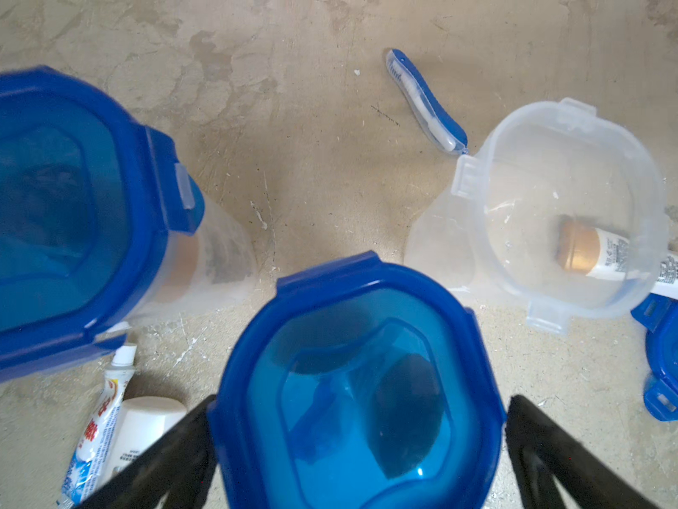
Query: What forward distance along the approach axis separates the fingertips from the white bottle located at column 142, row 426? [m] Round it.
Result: Approximately 0.06 meters
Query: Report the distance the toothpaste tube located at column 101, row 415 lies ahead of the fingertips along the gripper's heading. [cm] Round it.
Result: Approximately 6 centimeters
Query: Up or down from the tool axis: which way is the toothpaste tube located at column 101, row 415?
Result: Down
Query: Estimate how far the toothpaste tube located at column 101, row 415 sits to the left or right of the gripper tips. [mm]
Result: Left: 176 millimeters
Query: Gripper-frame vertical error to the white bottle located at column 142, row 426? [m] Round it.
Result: Down: 0.09 meters
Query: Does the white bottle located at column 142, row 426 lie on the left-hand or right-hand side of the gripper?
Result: Left
